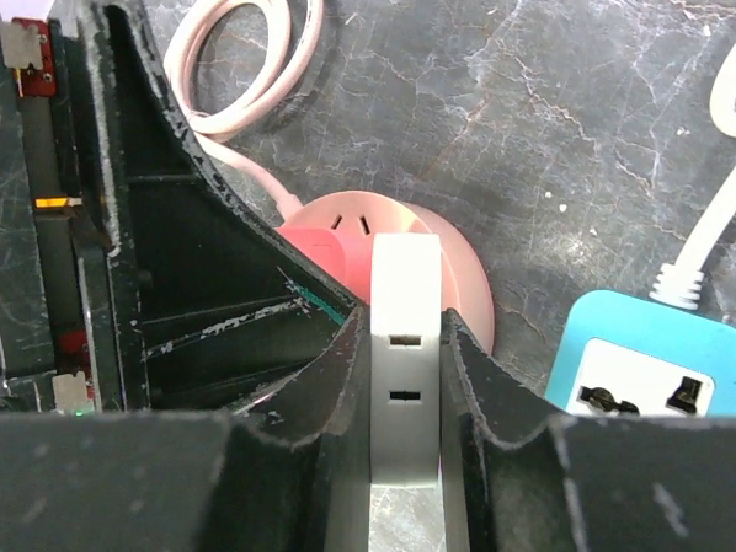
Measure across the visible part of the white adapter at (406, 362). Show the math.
Actual size ~ 5.9 cm
Opposite edges: (406, 234), (406, 486)
Size in pixels = 486 - 234 = 252 px
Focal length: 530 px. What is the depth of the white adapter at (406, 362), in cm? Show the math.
Depth = focal length * actual size / size in pixels = 530 * 5.9 / 252 = 12.4 cm
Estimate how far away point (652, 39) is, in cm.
17.9
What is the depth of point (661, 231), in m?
0.173
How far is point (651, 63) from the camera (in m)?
0.179
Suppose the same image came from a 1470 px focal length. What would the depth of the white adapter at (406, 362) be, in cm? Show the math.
Depth = focal length * actual size / size in pixels = 1470 * 5.9 / 252 = 34.4 cm
